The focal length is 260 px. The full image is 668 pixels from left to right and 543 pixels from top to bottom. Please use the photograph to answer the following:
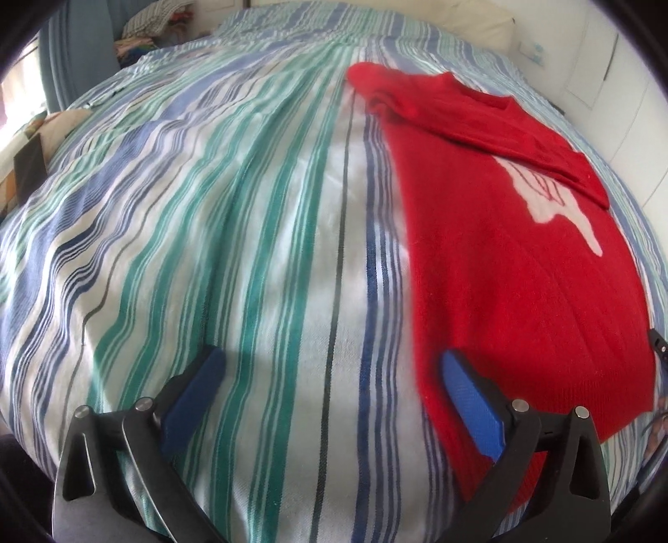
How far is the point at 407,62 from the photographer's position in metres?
0.393

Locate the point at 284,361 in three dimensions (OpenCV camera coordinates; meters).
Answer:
(-0.017, 0.031, 0.090)

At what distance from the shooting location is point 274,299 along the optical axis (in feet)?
0.335

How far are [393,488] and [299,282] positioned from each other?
9.1cm

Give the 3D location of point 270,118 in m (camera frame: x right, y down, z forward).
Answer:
(-0.049, -0.129, 0.178)

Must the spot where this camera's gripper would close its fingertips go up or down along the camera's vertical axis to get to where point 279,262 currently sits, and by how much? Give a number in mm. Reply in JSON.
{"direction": "up", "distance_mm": 41}

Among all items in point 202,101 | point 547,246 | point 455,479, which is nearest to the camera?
point 455,479

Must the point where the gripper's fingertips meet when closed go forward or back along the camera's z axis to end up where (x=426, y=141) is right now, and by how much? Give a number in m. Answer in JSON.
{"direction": "forward", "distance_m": 0.043}

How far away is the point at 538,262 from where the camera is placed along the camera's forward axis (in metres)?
0.123

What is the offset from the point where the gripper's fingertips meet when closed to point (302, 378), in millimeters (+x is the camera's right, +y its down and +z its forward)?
(-10, 2, -43)

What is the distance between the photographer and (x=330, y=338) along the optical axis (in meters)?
0.096

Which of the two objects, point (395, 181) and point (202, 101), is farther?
point (202, 101)

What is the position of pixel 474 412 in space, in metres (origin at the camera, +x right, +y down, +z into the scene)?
(0.049, 0.046, 0.069)

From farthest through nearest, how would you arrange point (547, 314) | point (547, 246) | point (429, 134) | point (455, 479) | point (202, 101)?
1. point (202, 101)
2. point (429, 134)
3. point (547, 246)
4. point (547, 314)
5. point (455, 479)

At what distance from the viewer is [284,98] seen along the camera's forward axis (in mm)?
207

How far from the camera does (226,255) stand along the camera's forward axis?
0.363 feet

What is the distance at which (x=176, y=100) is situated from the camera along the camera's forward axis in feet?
0.748

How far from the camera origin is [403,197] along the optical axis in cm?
14.0

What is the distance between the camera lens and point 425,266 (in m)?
0.114

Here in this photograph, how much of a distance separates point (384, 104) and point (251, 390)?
0.241 metres

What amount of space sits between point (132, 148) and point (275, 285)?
0.215 metres

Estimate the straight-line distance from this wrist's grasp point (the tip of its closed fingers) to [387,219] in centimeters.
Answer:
7.1

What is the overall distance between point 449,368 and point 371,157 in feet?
0.452

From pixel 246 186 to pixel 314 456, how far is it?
13.5 cm

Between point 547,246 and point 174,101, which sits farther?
point 174,101

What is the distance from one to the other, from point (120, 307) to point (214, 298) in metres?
0.050

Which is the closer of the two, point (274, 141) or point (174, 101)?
point (274, 141)
